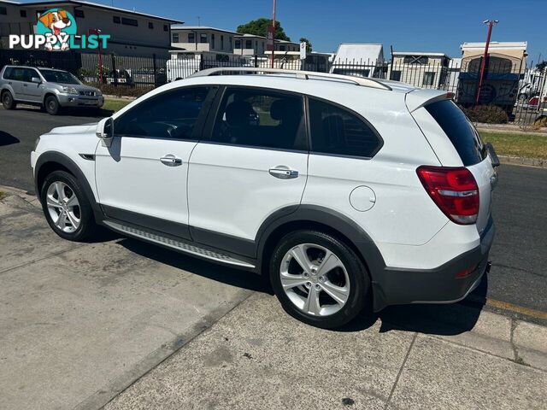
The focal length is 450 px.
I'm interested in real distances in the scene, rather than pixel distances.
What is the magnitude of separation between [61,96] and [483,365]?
16250 millimetres

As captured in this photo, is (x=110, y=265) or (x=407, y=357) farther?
(x=110, y=265)

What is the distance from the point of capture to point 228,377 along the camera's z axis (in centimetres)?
269

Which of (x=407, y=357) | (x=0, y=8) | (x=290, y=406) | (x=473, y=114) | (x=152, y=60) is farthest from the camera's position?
(x=0, y=8)

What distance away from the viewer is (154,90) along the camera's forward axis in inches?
152

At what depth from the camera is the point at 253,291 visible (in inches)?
148

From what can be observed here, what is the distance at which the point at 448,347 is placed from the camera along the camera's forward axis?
307 cm

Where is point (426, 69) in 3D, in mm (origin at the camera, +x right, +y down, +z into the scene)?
(6298, -5592, 18375)

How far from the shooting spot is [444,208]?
2.68 metres

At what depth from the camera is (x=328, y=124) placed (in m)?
3.06

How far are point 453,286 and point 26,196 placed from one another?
18.5 ft

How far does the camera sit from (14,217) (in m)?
5.29

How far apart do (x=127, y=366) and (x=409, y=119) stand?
234cm

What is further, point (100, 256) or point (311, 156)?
point (100, 256)

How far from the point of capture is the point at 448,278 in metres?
2.76

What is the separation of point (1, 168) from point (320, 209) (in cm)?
716

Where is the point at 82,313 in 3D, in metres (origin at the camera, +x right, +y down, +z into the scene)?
(-1.41, 0.80, 3.29)

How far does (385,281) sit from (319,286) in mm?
482

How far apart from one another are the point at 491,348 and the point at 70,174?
397cm

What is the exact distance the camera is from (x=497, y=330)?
3.31m

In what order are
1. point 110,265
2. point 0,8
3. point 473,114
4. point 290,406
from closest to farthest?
1. point 290,406
2. point 110,265
3. point 473,114
4. point 0,8

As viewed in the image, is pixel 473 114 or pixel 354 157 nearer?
pixel 354 157

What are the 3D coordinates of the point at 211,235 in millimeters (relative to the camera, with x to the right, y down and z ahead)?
(-486, 238, 3492)
